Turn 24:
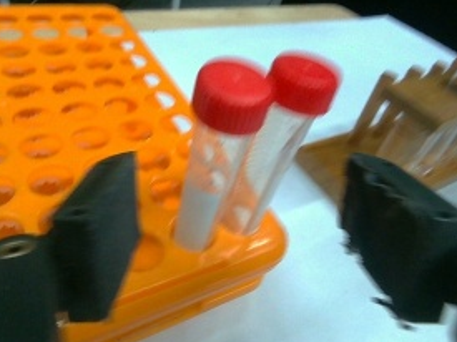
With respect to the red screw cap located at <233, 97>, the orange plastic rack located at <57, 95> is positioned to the left in the frame.
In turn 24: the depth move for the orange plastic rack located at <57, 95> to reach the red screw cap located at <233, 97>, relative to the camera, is closer
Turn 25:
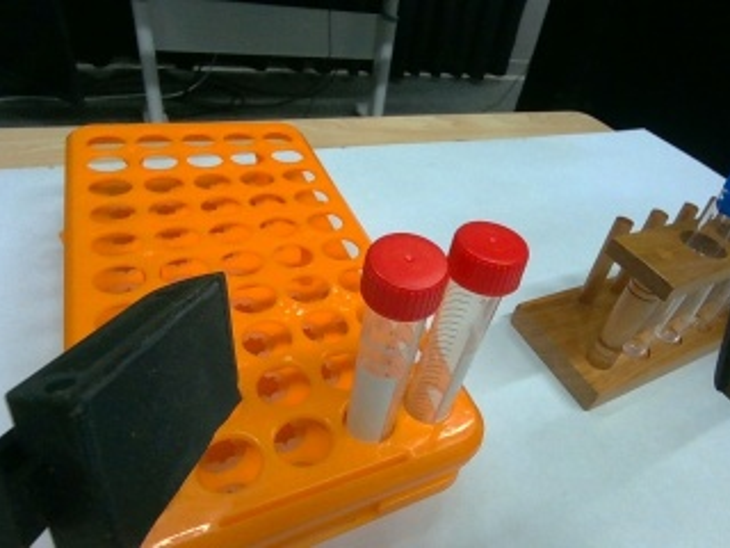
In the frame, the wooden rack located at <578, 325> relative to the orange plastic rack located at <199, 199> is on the right.
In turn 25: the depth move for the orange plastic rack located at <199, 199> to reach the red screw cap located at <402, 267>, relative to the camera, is closer
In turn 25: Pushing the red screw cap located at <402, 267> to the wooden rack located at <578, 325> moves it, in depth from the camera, farther
